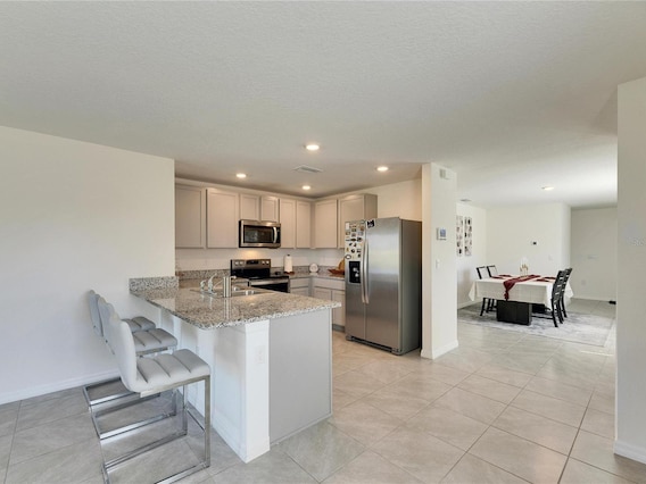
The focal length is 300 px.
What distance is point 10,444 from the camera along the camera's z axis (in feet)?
6.69

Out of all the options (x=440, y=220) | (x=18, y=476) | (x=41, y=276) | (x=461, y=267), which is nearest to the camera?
(x=18, y=476)

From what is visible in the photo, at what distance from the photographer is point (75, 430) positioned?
223 centimetres

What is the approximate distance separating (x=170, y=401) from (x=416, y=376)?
2506 mm

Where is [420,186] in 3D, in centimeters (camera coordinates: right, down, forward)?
(148, -85, 475)

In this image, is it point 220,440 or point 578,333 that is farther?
point 578,333

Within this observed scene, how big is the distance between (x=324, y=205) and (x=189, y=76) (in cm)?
397

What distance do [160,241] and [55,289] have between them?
41.5 inches

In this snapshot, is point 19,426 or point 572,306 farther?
point 572,306

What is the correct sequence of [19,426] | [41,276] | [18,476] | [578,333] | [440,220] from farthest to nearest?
[578,333], [440,220], [41,276], [19,426], [18,476]

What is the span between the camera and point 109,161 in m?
3.10

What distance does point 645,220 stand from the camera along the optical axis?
2.02 m

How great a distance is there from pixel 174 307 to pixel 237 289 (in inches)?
42.6

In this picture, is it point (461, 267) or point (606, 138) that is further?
point (461, 267)

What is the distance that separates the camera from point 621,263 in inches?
82.7

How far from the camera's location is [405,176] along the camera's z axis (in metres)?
4.59

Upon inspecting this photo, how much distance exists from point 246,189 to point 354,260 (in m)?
2.17

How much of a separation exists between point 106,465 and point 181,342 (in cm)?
110

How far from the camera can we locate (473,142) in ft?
10.3

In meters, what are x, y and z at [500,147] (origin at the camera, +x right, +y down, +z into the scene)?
(1.87, -1.00, 3.30)

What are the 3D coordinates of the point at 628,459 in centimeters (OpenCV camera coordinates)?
(197, 141, 207)

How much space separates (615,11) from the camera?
145cm

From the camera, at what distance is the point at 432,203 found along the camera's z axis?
12.8 feet
